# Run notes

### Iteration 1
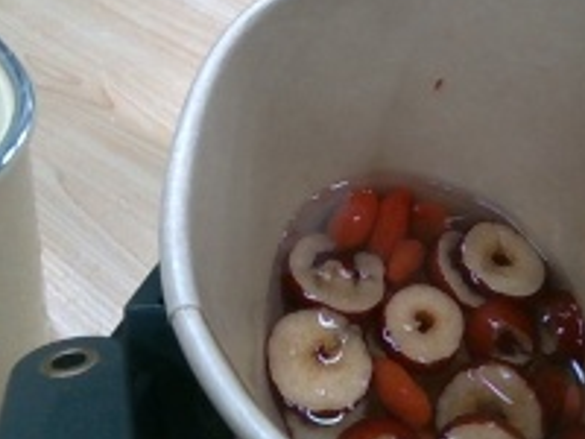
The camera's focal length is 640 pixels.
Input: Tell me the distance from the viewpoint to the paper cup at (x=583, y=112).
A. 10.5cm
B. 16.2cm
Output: A

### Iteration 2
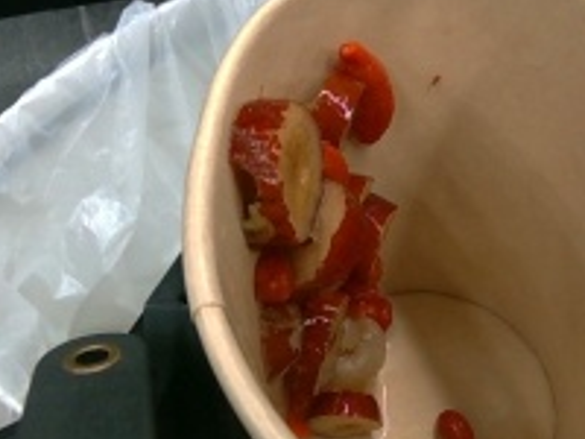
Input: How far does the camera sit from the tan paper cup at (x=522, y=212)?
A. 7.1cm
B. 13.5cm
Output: B
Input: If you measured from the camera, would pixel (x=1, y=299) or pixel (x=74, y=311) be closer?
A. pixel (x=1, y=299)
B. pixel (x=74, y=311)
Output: A
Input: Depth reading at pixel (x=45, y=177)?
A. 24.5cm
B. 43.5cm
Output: A
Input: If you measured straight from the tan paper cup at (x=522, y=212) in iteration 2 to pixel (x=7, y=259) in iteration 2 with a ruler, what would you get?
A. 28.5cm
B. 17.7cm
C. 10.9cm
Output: B
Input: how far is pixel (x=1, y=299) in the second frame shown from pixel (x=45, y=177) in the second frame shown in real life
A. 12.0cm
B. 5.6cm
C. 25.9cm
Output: B
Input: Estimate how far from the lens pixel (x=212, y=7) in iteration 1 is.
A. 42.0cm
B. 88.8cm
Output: A
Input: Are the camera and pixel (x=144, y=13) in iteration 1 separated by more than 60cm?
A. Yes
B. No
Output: B
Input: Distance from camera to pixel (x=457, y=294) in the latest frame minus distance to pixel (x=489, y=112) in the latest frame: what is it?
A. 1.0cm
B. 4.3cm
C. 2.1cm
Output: B
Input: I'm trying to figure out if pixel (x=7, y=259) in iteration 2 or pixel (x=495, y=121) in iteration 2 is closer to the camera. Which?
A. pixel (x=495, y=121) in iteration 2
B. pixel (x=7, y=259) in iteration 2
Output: A
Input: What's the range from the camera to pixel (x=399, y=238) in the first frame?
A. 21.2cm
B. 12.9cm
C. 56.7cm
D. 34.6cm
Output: B
